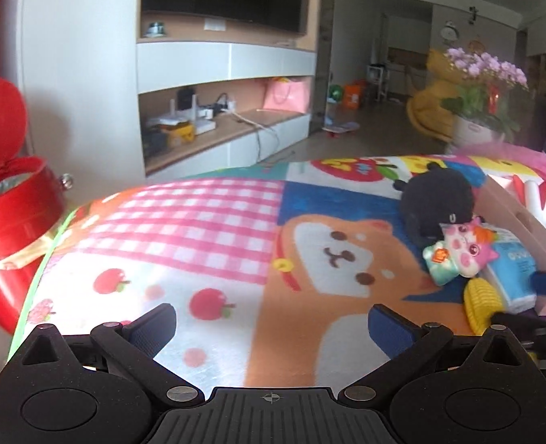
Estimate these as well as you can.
Of the surface at [401, 97] and the surface at [398, 144], the more distant from the viewpoint is the surface at [401, 97].
Between the surface at [276, 190] and the surface at [141, 113], the one that lies farther from the camera is the surface at [141, 113].
Of the surface at [507, 257] and the surface at [399, 7], the camera is closer to the surface at [507, 257].
A straight line from the surface at [507, 257] to the surface at [232, 53] would be 146 cm long.
Judging by eye, the surface at [232, 53] is 132 cm from the camera.
